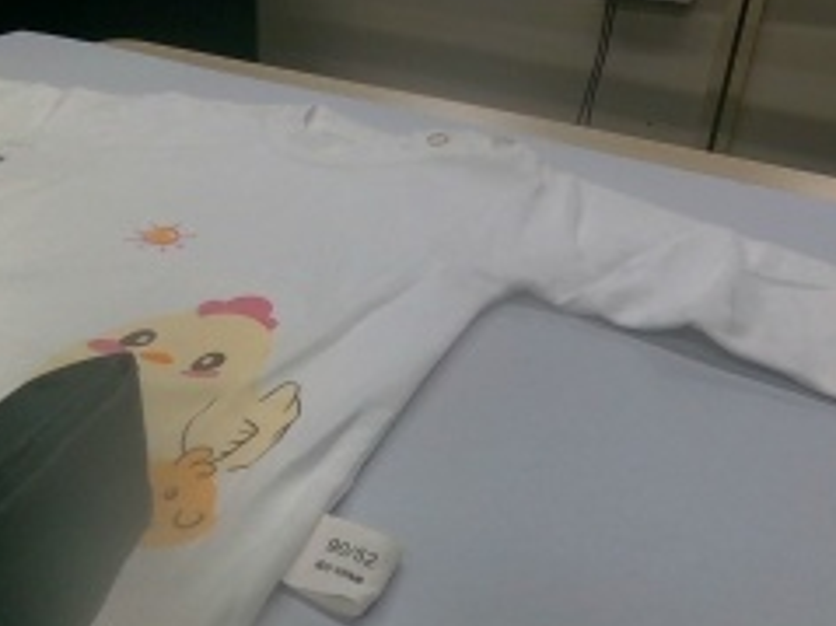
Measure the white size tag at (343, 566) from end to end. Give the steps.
Real size: about 2.3 cm
Opposite edges: (318, 607), (369, 528)
Size in the image = sqrt((369 - 318)^2 + (607 - 528)^2) = 94 px
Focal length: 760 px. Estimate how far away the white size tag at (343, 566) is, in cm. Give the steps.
Distance = focal length * real size / size in the image = 760 * 2.3 / 94 = 18.6 cm
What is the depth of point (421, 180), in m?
0.385
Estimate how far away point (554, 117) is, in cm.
154.5
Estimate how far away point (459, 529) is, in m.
0.199
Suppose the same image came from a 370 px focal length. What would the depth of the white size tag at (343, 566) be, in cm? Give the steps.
Distance = focal length * real size / size in the image = 370 * 2.3 / 94 = 9.1 cm
